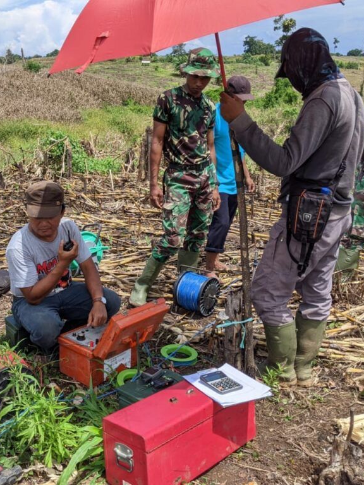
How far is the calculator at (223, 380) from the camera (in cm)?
279.9
